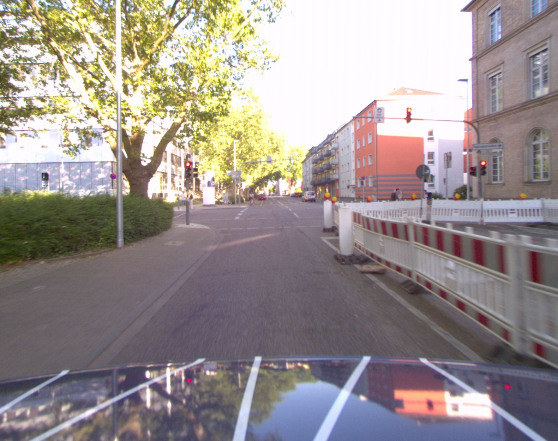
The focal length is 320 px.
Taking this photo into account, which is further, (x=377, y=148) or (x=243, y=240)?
(x=377, y=148)

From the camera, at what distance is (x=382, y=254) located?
6064 millimetres

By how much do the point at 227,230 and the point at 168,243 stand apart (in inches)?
171

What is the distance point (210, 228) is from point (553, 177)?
16774mm

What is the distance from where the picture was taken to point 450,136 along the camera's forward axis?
38351 millimetres

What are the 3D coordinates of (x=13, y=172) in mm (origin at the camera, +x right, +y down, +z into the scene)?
(-30105, -5381, 33906)

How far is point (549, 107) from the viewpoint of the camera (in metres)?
16.2

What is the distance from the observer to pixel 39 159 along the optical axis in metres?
33.9

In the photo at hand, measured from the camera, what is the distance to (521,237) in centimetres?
1216

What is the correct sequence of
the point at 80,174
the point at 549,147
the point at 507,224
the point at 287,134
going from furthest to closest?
the point at 287,134
the point at 80,174
the point at 549,147
the point at 507,224

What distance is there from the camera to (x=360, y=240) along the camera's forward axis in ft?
25.3

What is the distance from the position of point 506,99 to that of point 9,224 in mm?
23605

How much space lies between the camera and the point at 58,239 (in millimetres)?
7281

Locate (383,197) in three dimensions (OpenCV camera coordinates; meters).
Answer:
(12.05, -2.83, 38.69)

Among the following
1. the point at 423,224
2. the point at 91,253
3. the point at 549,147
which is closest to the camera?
the point at 91,253

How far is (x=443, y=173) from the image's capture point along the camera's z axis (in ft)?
127

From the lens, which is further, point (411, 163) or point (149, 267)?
point (411, 163)

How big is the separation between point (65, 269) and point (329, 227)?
886 centimetres

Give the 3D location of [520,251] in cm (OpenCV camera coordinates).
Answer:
(640, 80, 917)

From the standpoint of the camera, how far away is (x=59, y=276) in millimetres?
6392

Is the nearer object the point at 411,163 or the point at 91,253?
the point at 91,253

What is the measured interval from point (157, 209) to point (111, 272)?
16.3ft

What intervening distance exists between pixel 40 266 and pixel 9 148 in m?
37.7
